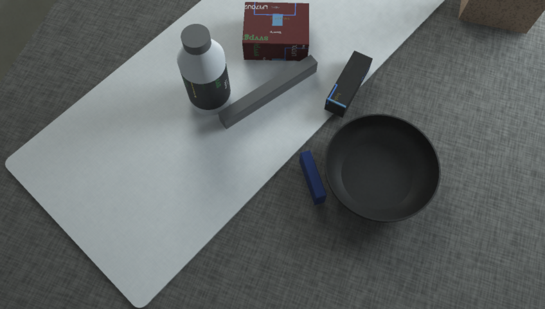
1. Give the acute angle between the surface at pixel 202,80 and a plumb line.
~2 degrees.
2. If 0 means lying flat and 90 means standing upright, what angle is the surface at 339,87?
~0 degrees.
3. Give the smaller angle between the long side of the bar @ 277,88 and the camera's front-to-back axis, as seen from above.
~55 degrees.
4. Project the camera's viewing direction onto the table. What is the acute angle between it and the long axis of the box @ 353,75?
~30 degrees.
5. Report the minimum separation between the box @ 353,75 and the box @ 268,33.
~5 cm.
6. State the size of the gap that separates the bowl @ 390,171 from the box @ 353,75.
~2 cm.
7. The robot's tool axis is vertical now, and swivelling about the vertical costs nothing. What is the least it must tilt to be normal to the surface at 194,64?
~62 degrees.
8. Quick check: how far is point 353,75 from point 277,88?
~9 cm.
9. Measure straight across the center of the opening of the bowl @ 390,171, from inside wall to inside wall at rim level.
~13 cm.
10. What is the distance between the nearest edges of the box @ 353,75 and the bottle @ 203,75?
~12 cm.
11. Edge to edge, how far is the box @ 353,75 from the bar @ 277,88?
~3 cm.
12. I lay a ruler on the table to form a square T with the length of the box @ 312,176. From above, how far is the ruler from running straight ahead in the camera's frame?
~73 degrees.
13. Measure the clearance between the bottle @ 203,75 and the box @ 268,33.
~4 cm.
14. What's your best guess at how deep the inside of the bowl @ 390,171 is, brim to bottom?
~3 cm.
